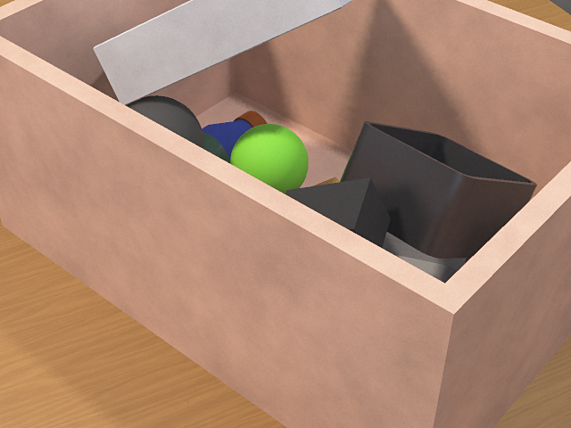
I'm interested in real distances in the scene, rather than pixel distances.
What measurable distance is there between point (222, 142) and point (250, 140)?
6.3 cm

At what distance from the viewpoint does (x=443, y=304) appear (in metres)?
0.436

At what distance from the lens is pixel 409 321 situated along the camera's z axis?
1.495 ft

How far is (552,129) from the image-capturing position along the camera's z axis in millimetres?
651

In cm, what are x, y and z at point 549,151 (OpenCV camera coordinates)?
(18.2, -4.3, 66.2)

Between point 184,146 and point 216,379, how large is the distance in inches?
6.77

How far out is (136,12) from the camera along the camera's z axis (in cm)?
71.8

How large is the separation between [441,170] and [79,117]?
0.701 feet

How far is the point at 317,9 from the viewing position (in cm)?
60.3

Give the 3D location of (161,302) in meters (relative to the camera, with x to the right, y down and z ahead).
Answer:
(-0.079, 0.057, 0.616)

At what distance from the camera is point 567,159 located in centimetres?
65.5

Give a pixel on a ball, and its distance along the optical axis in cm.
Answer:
(272,156), 66.7 cm

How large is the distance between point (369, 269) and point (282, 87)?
386 mm

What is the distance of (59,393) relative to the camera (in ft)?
1.994

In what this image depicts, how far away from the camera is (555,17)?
3.193 feet

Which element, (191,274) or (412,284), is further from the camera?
(191,274)

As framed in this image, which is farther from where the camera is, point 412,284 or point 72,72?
point 72,72

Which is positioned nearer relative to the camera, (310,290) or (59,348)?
(310,290)
